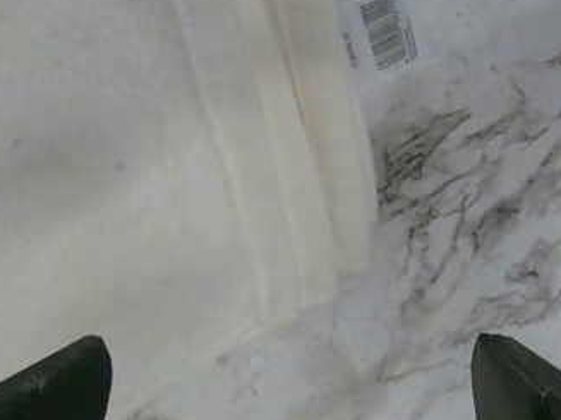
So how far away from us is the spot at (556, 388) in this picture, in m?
Approximately 0.106 m
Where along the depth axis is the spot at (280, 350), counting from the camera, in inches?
Approximately 10.6 in
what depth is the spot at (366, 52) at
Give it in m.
Approximately 0.244 m
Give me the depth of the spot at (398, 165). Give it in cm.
Approximately 26.6 cm
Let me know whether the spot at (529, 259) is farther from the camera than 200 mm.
Yes
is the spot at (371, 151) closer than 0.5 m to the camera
Yes
